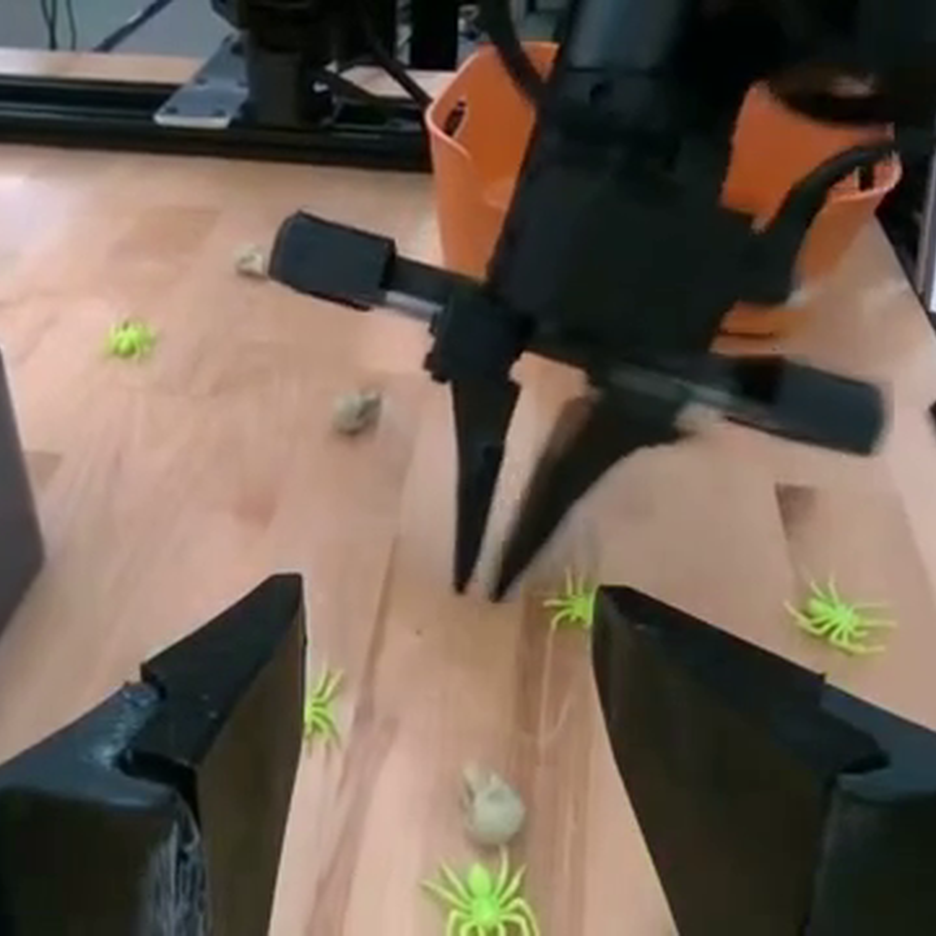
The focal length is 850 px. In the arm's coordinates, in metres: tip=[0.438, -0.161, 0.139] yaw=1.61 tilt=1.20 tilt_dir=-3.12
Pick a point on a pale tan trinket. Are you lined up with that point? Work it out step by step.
Pale tan trinket: at (492, 807)
Spot straight below the gripper: below the picture
Gap right in the picture ≈ 0.032 m
Gap up in the picture ≈ 0.047 m
Picture right, in the arm's axes = (cos(yaw), sin(yaw)) = (cos(1.61), sin(1.61)) = (-0.039, 0.999)
Picture up, in the arm's axes = (-sin(yaw), cos(yaw)) = (-0.999, -0.039)
Move = gap right · picture right + gap up · picture up = 0.032 · (-0.039, 0.999) + 0.047 · (-0.999, -0.039) = (-0.048, 0.030) m
Target = tip + move = (0.438, -0.161) + (-0.048, 0.030) = (0.390, -0.131) m
Length of the move = √((-0.048)² + 0.030²) = 0.057 m
Lined up (within 0.02 m)? 0.057 ≥ 0.02, so no
